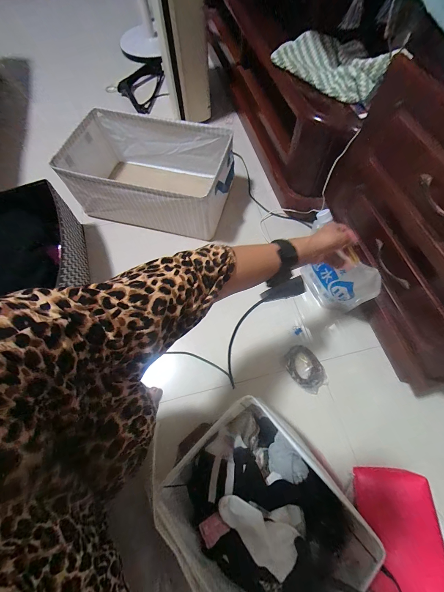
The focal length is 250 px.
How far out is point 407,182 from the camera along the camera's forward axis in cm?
51.0

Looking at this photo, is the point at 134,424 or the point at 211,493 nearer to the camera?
the point at 134,424

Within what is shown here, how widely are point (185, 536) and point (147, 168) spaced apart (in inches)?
41.08

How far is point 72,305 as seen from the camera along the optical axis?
19.6 centimetres

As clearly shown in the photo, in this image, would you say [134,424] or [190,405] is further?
[190,405]

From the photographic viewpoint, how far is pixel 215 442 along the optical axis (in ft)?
1.611

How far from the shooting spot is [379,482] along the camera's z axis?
51.5cm

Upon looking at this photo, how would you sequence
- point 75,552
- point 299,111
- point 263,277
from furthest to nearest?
1. point 299,111
2. point 263,277
3. point 75,552

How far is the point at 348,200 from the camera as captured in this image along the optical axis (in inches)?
24.66

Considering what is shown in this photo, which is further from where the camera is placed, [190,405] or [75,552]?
[190,405]

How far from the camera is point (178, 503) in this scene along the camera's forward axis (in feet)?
1.580

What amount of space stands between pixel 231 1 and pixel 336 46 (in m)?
0.499

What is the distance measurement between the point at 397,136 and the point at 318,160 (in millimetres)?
204

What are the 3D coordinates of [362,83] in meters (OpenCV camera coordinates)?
(0.289, -0.437, 0.509)

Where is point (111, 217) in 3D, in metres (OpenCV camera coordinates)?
(-0.356, -0.255, 0.801)

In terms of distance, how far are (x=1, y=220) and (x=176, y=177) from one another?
0.552 metres

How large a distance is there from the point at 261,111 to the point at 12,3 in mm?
1627

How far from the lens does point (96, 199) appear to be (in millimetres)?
736

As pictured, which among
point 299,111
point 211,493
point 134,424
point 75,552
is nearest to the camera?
point 75,552

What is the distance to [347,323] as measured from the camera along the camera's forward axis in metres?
0.674

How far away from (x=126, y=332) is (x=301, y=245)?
29.7 centimetres

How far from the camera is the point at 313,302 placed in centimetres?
69.4

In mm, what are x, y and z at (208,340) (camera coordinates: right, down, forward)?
(-36, 116, 652)
